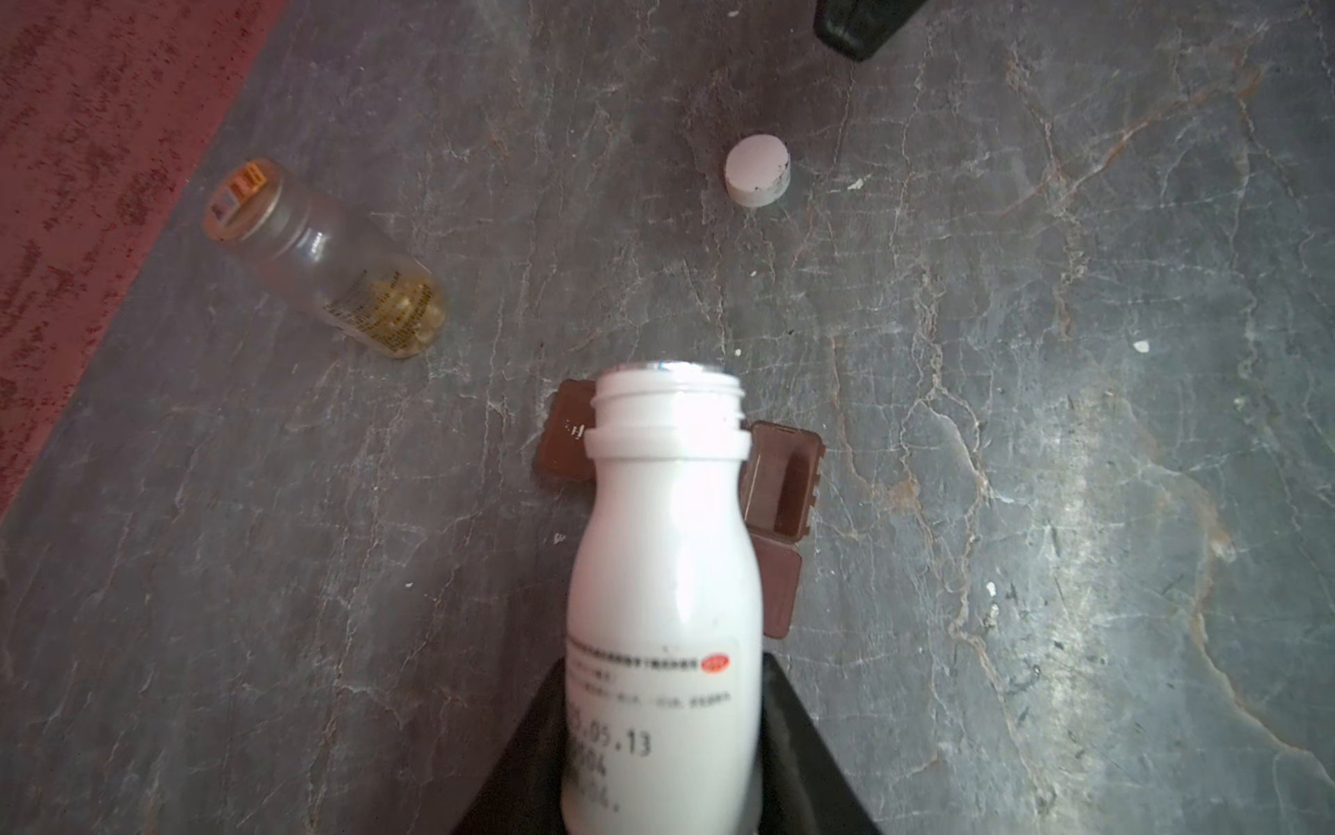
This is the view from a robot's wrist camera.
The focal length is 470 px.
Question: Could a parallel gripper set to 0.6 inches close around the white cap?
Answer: no

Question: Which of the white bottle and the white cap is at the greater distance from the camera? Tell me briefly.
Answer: My answer is the white cap.

